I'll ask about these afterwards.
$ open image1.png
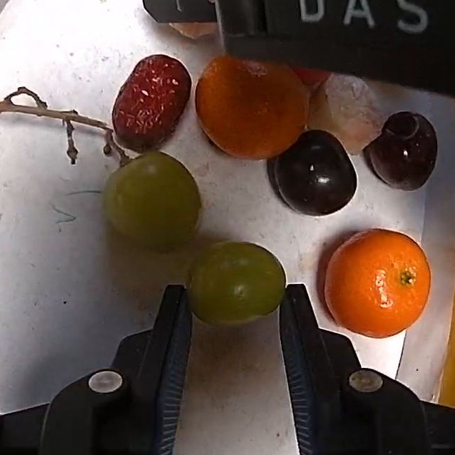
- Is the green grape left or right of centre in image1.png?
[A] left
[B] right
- A
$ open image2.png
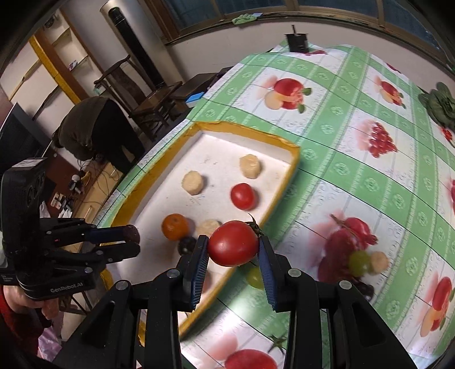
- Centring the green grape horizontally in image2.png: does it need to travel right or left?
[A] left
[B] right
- A
